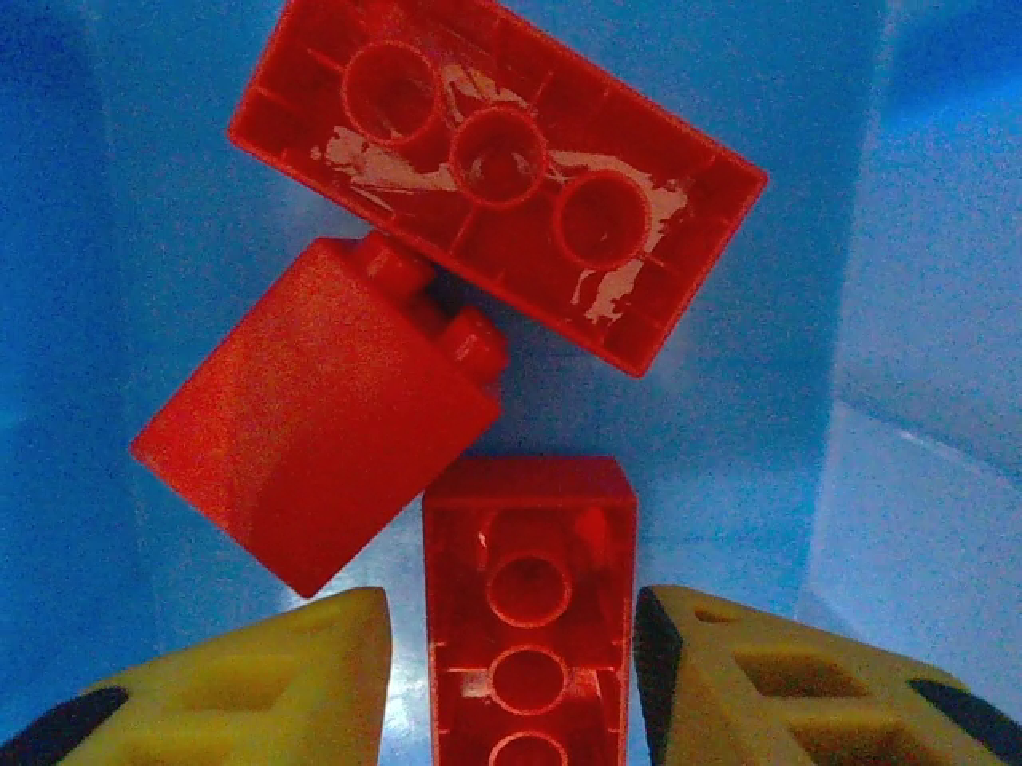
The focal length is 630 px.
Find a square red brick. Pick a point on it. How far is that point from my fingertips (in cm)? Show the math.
Where the fingertips would meet: at (513, 621), depth ≈ 9.3 cm
Square red brick: at (312, 423), depth ≈ 8.1 cm
Forward = object depth - fingertip depth = 8.1 - 9.3 = -1.2 cm
Right of the fingertips ≈ -2.6 cm
Down from the fingertips ≈ -3.0 cm
Straight-line distance = √(forward² + right² + down²) = √((-1.2)² + (-2.6)² + (-3.0)²) = 4.1 cm
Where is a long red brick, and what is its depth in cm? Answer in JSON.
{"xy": [495, 176], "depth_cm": 8.6}
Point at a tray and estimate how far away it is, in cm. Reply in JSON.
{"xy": [895, 240], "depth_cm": 9.5}
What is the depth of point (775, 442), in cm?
11.3
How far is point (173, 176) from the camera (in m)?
0.102
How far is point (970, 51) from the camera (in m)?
0.082
